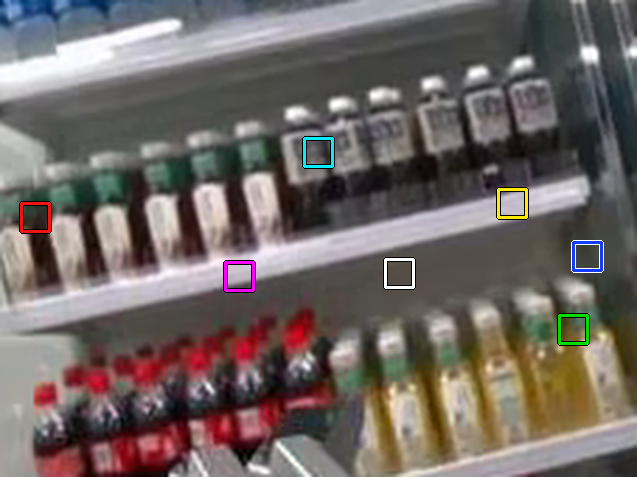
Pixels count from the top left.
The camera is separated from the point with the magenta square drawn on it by 137 centimeters.
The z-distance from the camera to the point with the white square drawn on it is 163 centimeters.
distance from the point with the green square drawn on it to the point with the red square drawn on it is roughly 81 centimeters
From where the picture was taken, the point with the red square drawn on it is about 144 centimeters away.
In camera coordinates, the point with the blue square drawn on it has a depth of 147 centimeters.
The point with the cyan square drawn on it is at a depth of 138 centimeters.
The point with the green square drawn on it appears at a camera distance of 133 centimeters.
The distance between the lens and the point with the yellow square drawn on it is 131 centimeters.
